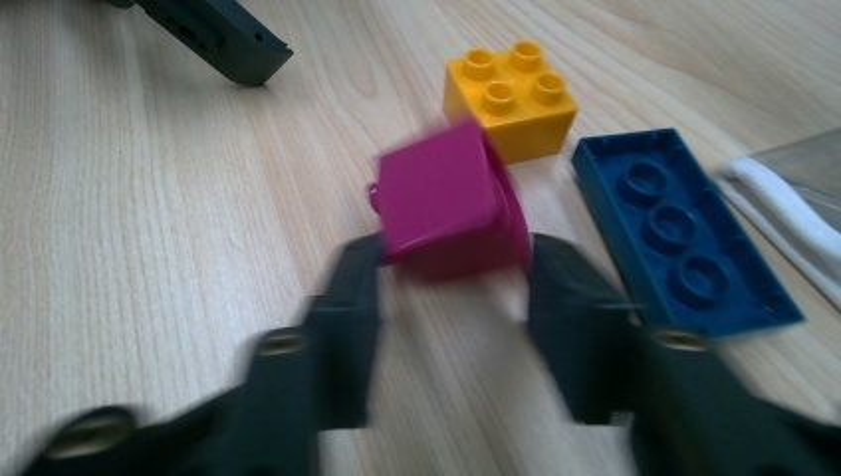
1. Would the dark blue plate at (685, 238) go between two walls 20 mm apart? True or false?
false
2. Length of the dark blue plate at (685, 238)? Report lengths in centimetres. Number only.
6.2
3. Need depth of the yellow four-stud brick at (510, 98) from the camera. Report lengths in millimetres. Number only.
124
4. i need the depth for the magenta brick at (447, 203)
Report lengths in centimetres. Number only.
8.8
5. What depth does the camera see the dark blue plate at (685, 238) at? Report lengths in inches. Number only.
4.5
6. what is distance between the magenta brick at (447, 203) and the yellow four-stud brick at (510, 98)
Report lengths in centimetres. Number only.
5.3
